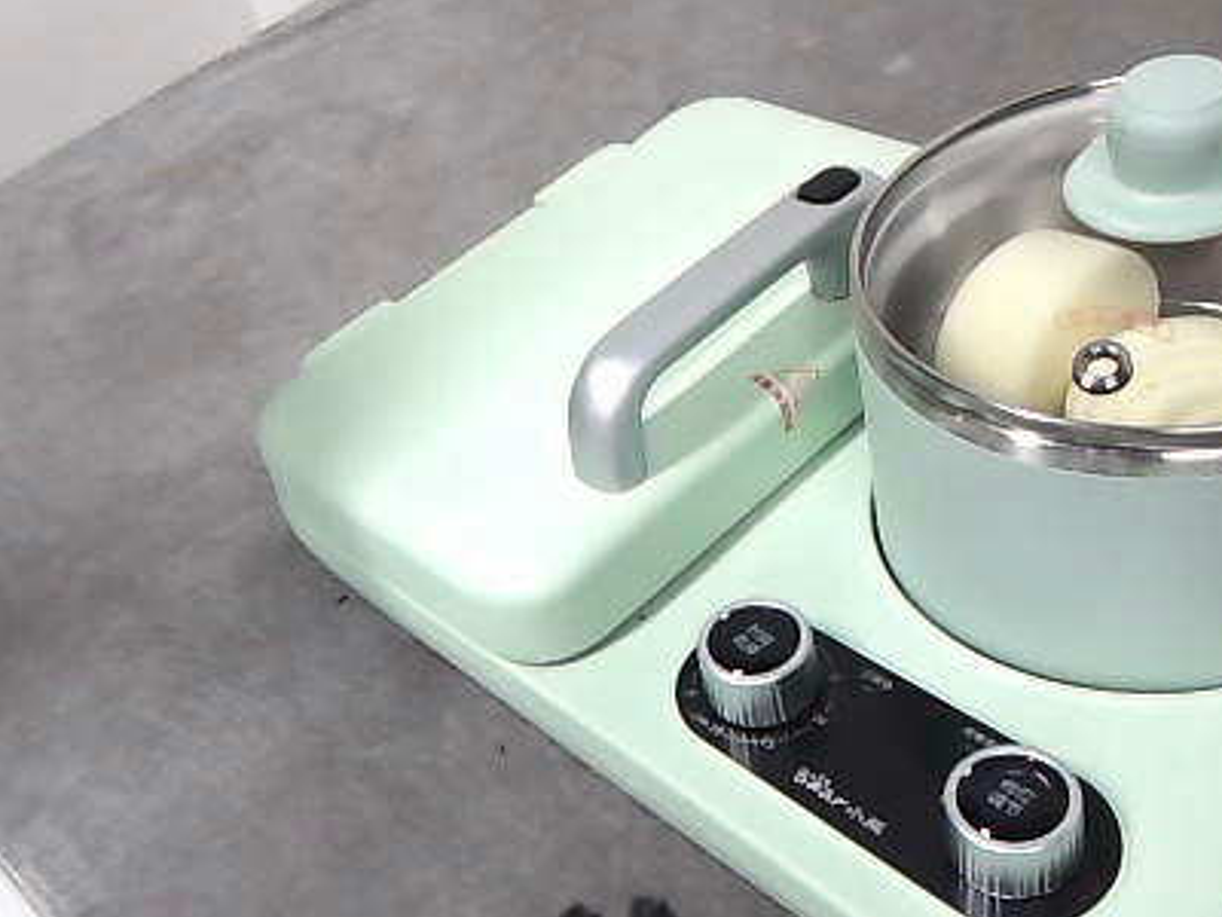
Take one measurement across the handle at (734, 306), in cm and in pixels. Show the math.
Physical span ≈ 13.3 cm
Endpoints: (572, 453), (879, 177)
Span in pixels = √((879 − 572)² + (453 − 177)²) = 413 px
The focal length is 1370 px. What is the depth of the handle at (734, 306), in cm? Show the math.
Depth = focal length × physical span / span in pixels = 1370 × 13.3 / 413 = 44.1 cm
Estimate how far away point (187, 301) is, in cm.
71.8
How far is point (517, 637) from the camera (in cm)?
41.4
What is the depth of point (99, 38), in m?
1.493
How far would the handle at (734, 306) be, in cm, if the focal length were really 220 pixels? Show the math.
Depth = focal length × physical span / span in pixels = 220 × 13.3 / 413 = 7.1 cm
